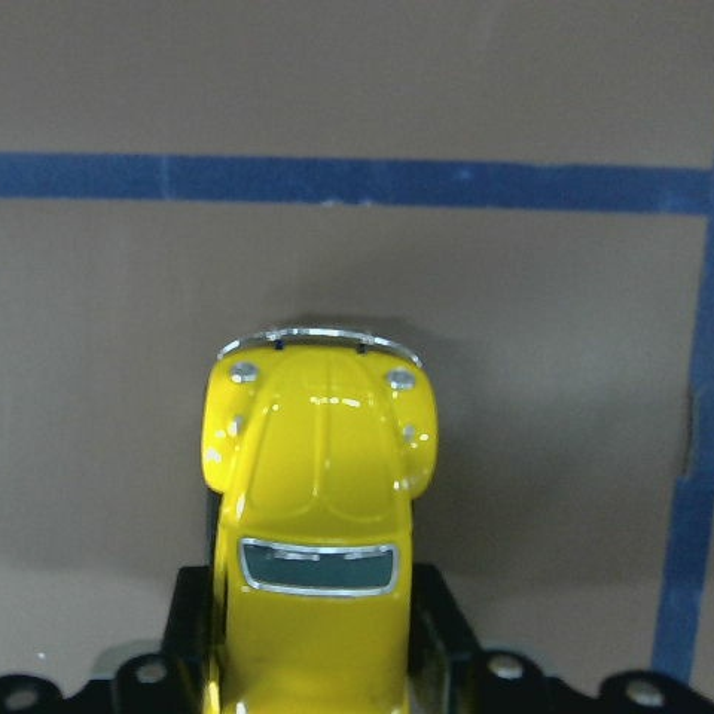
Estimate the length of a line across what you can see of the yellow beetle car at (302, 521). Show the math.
Real span: about 3.7 cm
Edges: (214, 521), (412, 521)
Span in pixels = 412 - 214 = 198 px
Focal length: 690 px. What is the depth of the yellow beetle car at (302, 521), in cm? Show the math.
Depth = focal length * real span / span in pixels = 690 * 3.7 / 198 = 12.9 cm
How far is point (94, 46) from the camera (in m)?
0.150
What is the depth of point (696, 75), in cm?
14.8
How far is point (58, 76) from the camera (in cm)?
15.1
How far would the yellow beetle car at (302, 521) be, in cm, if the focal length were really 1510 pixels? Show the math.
Depth = focal length * real span / span in pixels = 1510 * 3.7 / 198 = 28.2 cm
